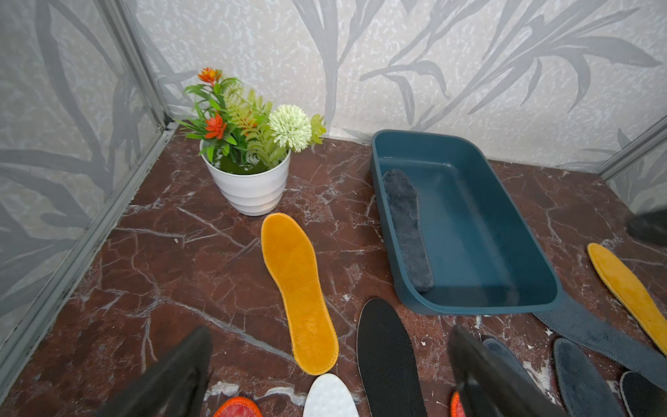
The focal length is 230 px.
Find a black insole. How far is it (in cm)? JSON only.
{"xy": [385, 355], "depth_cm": 31.2}
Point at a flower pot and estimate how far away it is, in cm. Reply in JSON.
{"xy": [253, 193], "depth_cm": 34.6}
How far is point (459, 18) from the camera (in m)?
0.428
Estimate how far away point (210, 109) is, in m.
0.300
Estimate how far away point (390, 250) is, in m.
0.354
